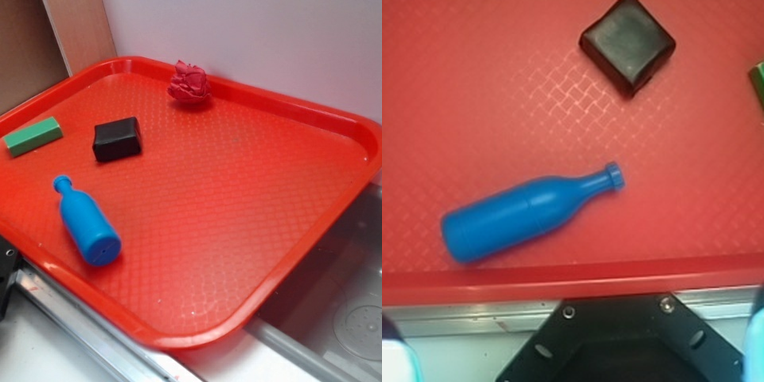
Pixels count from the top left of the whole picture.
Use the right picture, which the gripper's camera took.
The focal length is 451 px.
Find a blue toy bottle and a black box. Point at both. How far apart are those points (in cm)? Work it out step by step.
Blue toy bottle: at (526, 215), depth: about 27.1 cm
Black box: at (627, 44), depth: about 28.8 cm
Gap across the image: about 12.6 cm
Depth gap = 28.8 - 27.1 = 1.7 cm
Total distance = sqrt(gap across the image^2 + depth gap^2) = sqrt(12.6^2 + 1.7^2) = 12.7 cm
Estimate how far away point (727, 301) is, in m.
0.294
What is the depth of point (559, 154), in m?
0.301
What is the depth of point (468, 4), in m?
0.308
